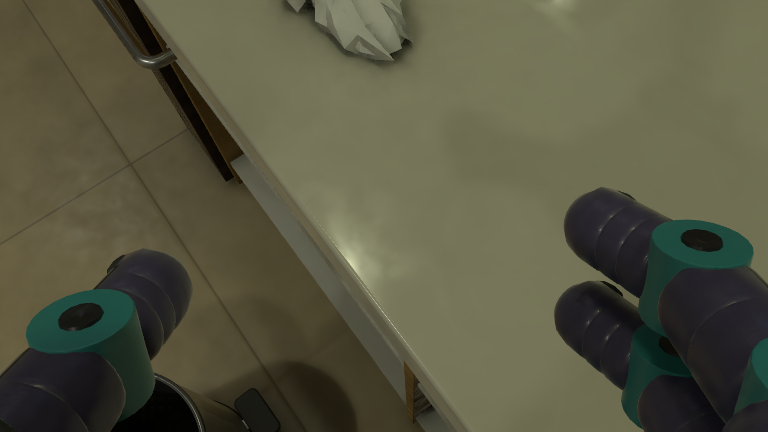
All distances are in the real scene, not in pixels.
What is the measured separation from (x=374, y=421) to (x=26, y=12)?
1.330m

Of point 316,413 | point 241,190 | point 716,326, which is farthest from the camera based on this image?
point 241,190

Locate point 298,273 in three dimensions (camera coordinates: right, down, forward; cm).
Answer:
(-17.6, 11.8, 133.1)

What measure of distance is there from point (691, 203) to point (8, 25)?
5.833 ft

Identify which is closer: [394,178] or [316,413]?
[394,178]

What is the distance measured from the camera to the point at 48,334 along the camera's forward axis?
0.094 meters

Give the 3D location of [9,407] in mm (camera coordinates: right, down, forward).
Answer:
(-47, 24, 81)

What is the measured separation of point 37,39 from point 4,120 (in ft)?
0.766

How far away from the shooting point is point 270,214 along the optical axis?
1.277m

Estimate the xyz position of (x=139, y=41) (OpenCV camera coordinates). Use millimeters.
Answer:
(-391, -279, 1035)

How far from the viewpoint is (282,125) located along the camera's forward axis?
12.07 inches

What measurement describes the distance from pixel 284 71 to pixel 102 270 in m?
1.179

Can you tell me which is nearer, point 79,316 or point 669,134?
point 79,316

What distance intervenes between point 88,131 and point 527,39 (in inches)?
54.76

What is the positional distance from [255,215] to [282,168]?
3.652ft

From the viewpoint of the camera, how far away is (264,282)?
1327mm

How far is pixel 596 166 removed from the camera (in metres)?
0.292

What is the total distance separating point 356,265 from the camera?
10.93 inches

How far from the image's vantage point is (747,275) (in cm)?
8.5

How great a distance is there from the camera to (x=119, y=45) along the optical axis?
1580 mm

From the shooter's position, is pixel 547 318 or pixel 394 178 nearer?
pixel 547 318

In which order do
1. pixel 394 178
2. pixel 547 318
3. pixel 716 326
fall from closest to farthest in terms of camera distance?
1. pixel 716 326
2. pixel 547 318
3. pixel 394 178

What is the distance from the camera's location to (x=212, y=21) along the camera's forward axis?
33.3cm
